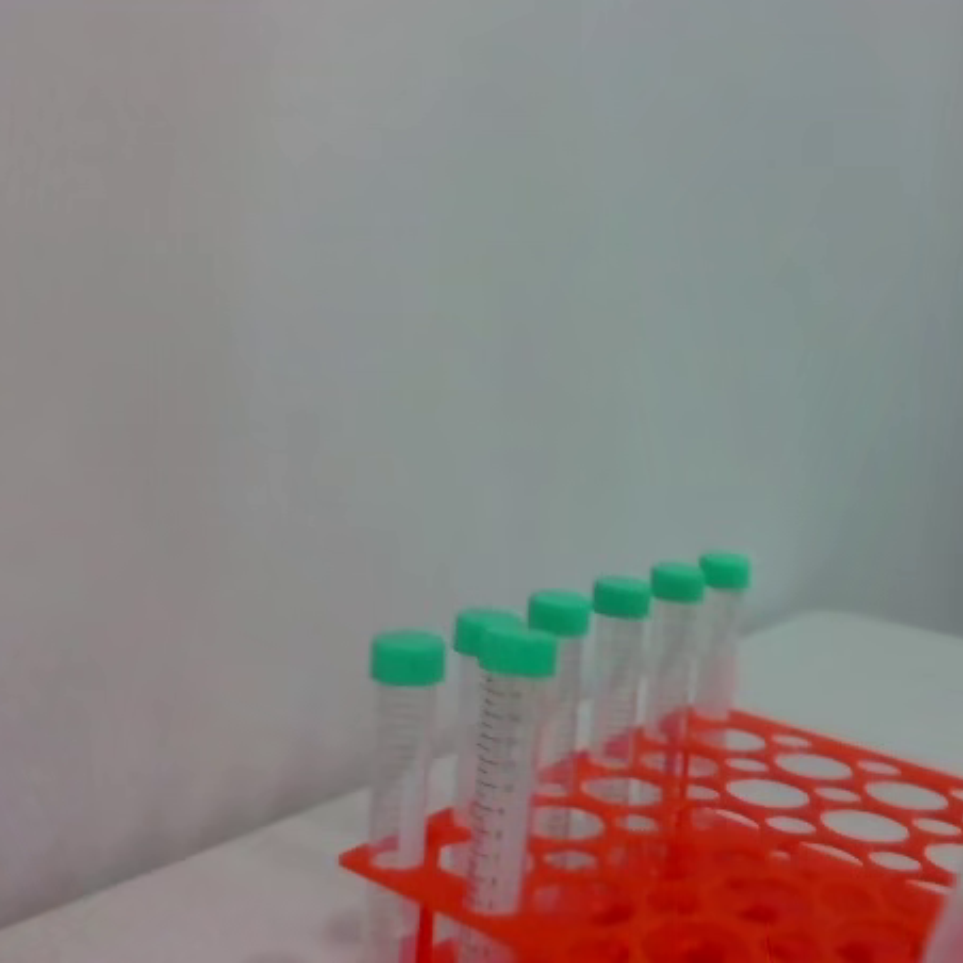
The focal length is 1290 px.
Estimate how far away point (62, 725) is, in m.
0.43
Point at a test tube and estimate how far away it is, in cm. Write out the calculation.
Pixel: (725, 569)
Opposite edges: (719, 723), (725, 553)
Size in pixels = √((725 − 719)² + (723 − 553)²) = 170 px
True size ≈ 6.7 cm
Depth = focal length × true size ÷ size in pixels = 1290 × 6.7 ÷ 170 = 50.8 cm
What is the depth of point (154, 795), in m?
0.47
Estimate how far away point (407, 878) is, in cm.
36.1
